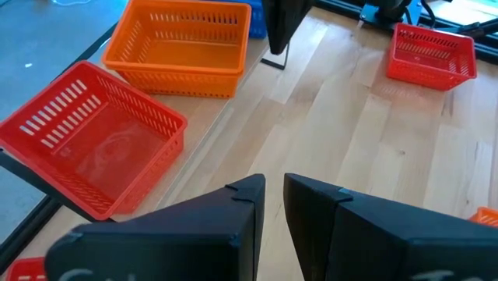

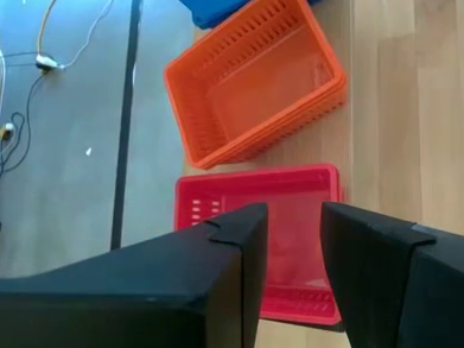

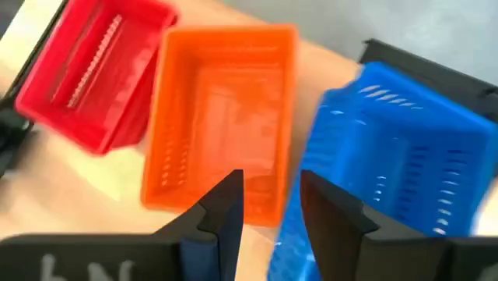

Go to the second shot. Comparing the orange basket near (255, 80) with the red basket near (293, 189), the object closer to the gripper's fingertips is the red basket.
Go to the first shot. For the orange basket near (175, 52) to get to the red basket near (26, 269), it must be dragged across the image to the left.
